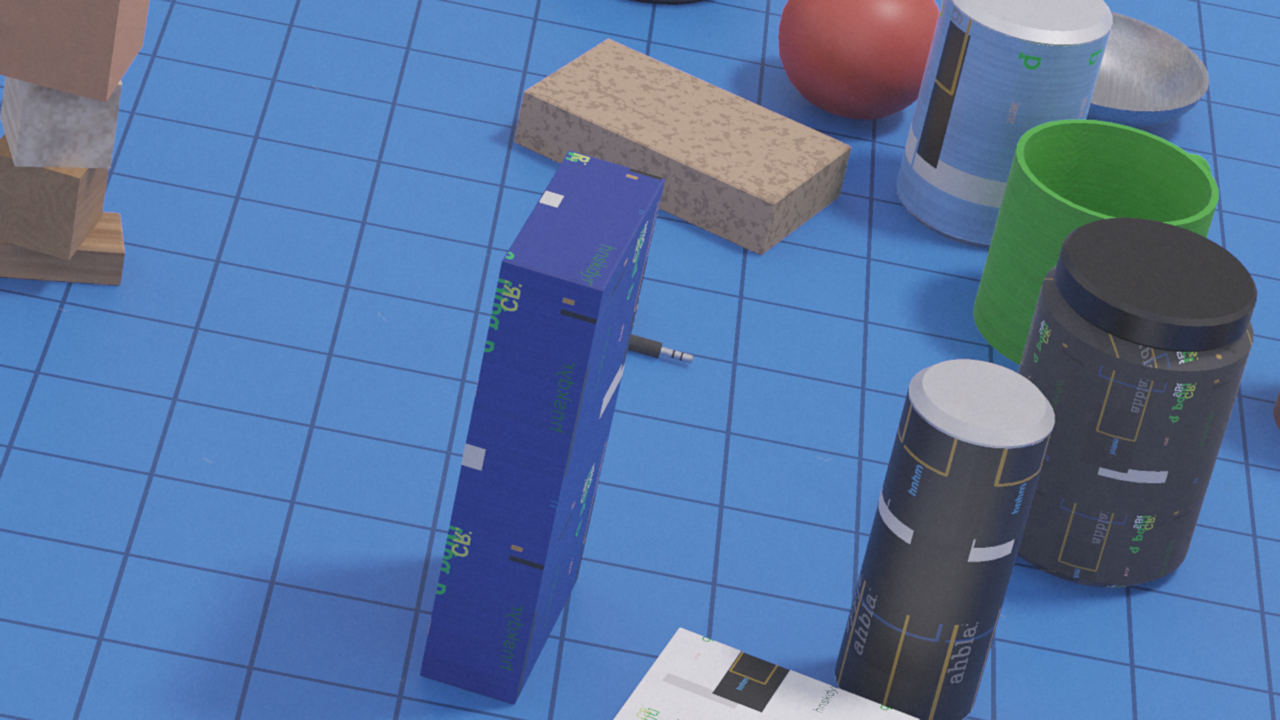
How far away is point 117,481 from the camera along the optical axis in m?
1.57

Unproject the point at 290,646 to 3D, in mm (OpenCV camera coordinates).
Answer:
(-126, 103, 1507)

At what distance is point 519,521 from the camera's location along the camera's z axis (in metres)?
1.46

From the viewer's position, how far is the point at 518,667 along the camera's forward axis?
58.79 inches

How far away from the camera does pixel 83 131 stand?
5.397ft

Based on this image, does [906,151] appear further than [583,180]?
Yes

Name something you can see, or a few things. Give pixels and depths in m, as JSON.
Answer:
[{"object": "can", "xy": [993, 102], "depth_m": 1.811}, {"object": "jar", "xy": [1132, 396], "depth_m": 1.586}]

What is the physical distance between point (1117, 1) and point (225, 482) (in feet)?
2.23

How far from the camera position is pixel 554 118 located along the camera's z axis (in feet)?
6.02

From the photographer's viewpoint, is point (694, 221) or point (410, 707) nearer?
point (410, 707)

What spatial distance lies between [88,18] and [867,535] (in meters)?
0.36

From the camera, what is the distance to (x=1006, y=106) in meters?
1.81

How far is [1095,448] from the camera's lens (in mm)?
1601

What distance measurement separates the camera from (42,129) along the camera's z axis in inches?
64.55

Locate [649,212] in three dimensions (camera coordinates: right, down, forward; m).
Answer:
(0.003, -0.052, 1.468)

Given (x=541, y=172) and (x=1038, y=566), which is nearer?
(x=1038, y=566)

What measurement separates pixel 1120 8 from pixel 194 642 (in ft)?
2.50

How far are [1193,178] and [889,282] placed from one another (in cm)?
13.8
